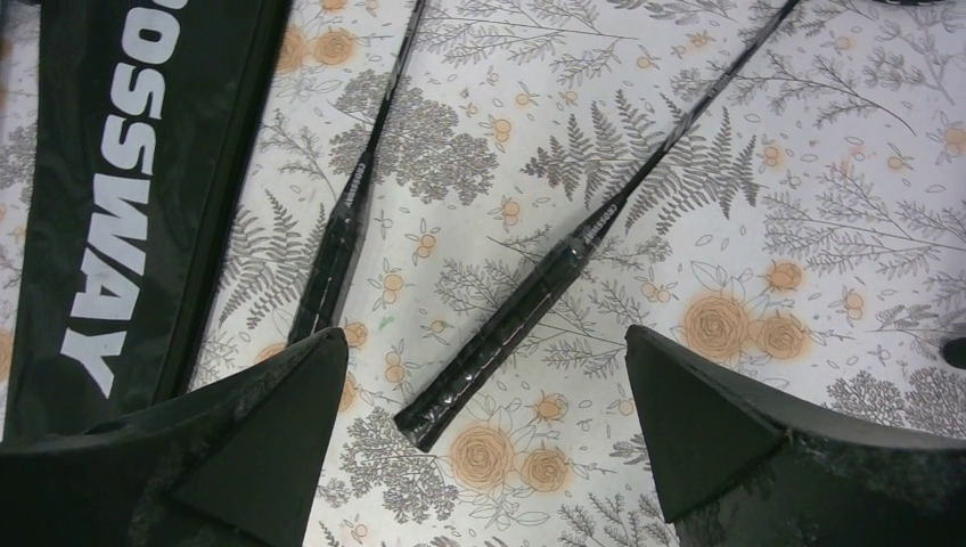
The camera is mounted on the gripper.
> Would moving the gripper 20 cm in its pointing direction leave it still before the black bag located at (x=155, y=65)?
Yes
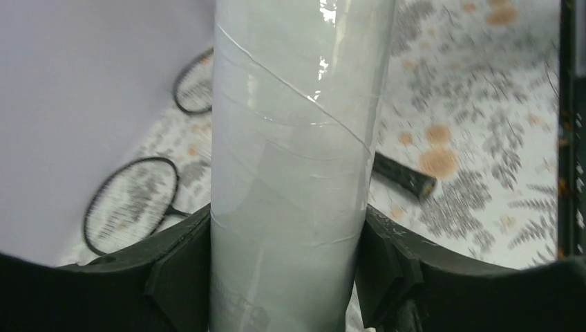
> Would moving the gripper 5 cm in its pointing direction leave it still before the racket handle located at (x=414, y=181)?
Yes
